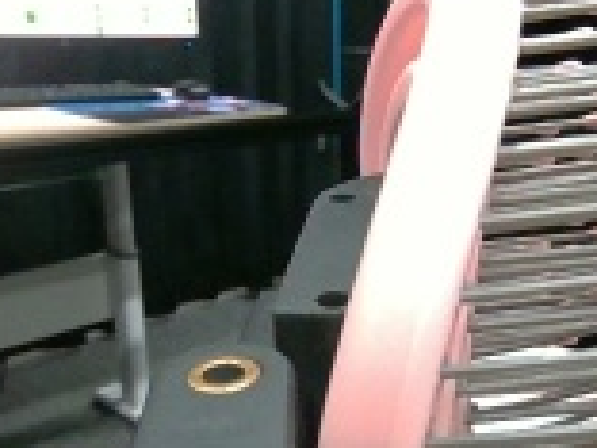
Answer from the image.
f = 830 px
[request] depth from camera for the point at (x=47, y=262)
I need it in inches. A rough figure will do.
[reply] 85 in
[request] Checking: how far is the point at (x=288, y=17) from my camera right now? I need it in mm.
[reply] 2502 mm
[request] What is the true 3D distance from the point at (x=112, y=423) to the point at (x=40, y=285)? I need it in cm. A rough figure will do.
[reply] 36 cm
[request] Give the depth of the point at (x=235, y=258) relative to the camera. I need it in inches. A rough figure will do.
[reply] 102 in
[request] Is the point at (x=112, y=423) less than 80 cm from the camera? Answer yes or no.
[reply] no
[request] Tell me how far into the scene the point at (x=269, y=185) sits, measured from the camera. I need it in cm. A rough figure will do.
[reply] 261 cm
